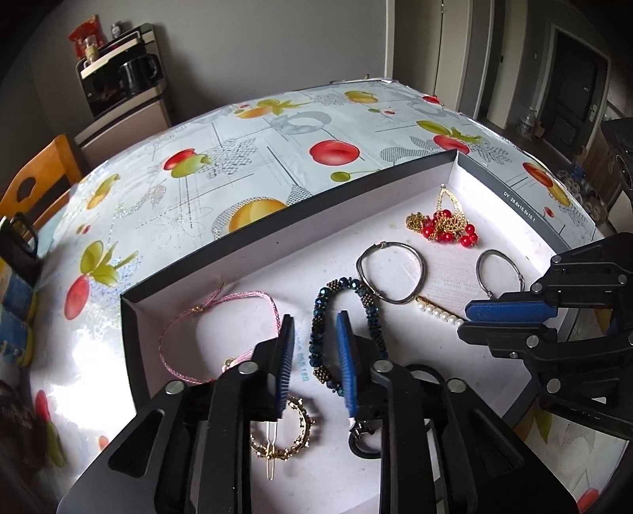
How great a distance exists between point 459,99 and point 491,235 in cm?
227.9

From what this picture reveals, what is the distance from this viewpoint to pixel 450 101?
1.614m

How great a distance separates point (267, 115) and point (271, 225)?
0.292 metres

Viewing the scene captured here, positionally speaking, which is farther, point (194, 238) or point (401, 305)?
point (194, 238)

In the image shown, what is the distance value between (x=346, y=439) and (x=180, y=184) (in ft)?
0.945

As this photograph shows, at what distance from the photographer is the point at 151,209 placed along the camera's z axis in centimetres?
22.2

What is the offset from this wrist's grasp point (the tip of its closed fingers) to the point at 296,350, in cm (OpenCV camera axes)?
(-1.1, 1.6, 0.1)

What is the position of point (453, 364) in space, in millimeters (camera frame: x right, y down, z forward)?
(80, 60, 118)

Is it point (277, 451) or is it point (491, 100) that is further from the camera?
point (491, 100)

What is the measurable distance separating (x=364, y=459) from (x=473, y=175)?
0.233 meters

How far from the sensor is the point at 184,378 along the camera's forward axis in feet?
0.363

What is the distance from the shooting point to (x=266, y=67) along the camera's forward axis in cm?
93.2

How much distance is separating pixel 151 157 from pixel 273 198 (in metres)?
0.268

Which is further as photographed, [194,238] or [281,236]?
[194,238]

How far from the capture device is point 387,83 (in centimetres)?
44.5

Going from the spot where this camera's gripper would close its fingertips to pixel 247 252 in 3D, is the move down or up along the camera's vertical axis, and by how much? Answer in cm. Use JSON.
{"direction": "up", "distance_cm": 4.0}

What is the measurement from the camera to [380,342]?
0.127 meters

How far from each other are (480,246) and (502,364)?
0.312 feet

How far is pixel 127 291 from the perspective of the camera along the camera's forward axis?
0.114 meters

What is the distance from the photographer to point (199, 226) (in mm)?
198

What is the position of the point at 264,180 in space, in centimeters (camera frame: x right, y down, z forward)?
(-5.2, -8.0, 22.8)

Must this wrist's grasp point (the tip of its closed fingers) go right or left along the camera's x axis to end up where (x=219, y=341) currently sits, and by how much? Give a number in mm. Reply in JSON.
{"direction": "left", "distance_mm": 60}

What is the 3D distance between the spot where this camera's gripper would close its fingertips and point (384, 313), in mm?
42

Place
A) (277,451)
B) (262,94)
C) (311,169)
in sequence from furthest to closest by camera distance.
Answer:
1. (262,94)
2. (311,169)
3. (277,451)

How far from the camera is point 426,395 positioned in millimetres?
68

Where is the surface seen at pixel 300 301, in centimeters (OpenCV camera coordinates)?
(-1.0, 2.4, 14.9)

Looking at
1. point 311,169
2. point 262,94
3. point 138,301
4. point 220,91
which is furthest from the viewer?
point 262,94
